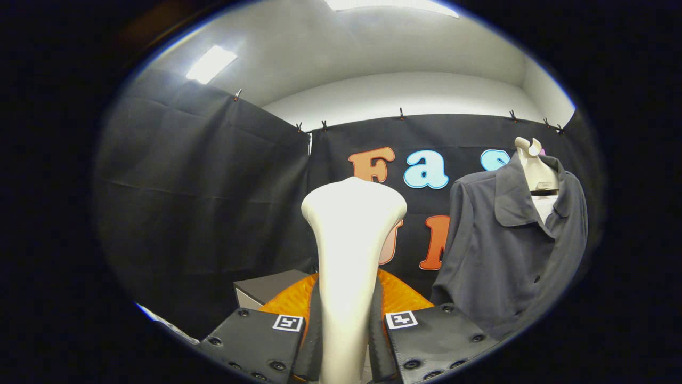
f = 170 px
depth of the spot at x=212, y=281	0.51 m.
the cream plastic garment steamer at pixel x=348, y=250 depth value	0.12 m.
